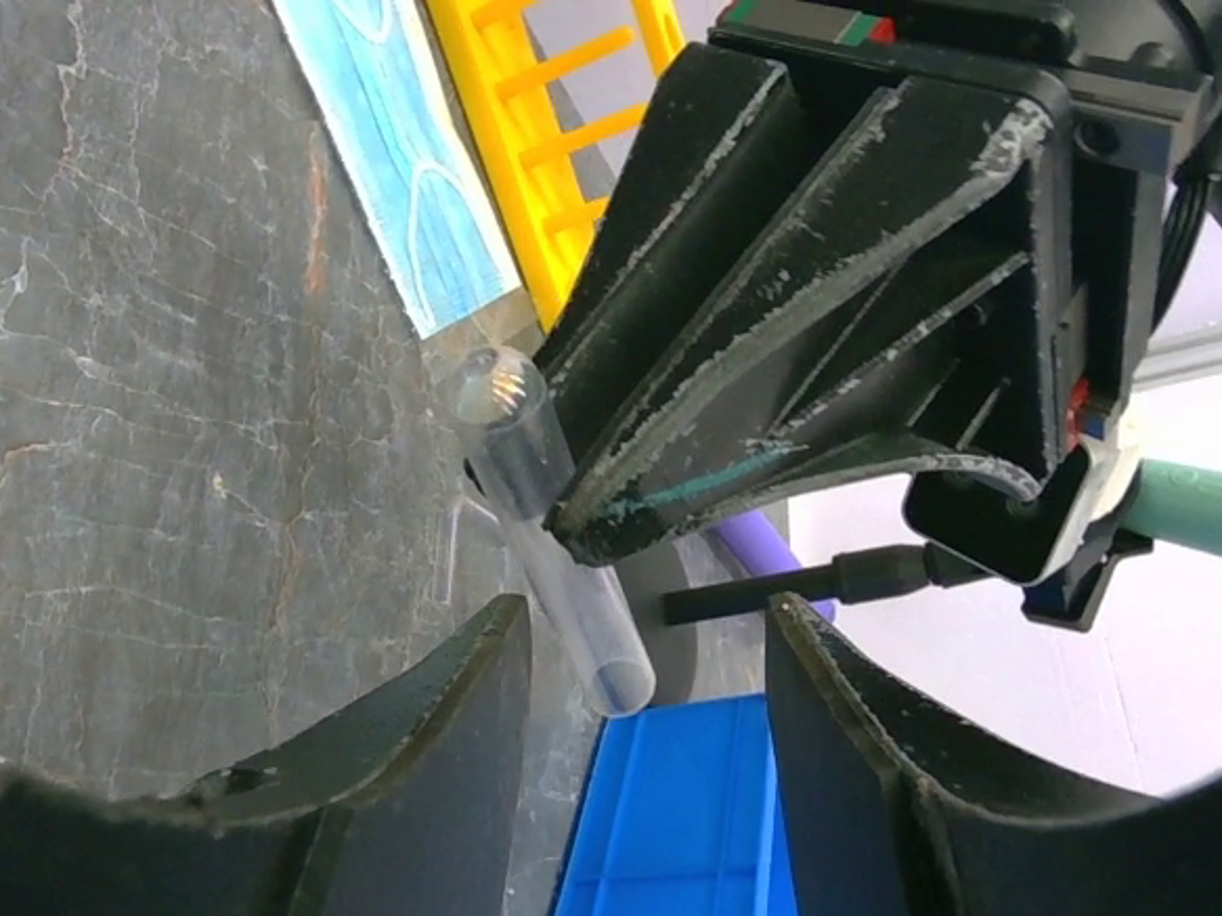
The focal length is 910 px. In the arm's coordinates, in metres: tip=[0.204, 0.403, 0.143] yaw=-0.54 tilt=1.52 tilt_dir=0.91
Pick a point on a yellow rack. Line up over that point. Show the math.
Yellow rack: at (502, 78)
Where the gripper would land: (75, 708)
Error right in the picture: about 0.083 m
Error up in the picture: about 0.328 m
Picture right, in the arm's axes = (cos(yaw), sin(yaw)) = (cos(-0.54), sin(-0.54)) = (0.858, -0.514)
Picture up, in the arm's axes = (-sin(yaw), cos(yaw)) = (0.514, 0.858)
Move = error right * picture right + error up * picture up = 0.083 * (0.858, -0.514) + 0.328 * (0.514, 0.858) = (0.240, 0.239) m
Goal = tip + move = (0.204, 0.403) + (0.240, 0.239) = (0.444, 0.642) m
Length of the move = sqrt(0.240^2 + 0.239^2) = 0.339 m
Lined up to begin with (within 0.02 m)? 0.339 >= 0.02, so no
